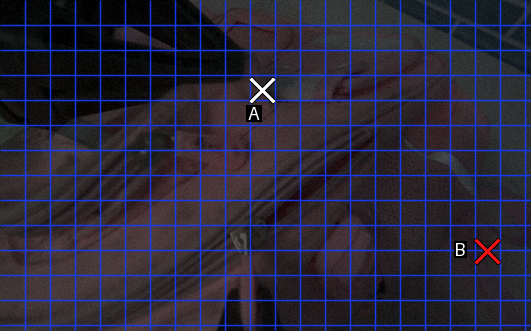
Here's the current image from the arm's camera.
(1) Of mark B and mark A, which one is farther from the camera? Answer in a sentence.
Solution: Mark B is further.
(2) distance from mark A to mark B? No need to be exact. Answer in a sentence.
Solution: It comes to 10 inches.
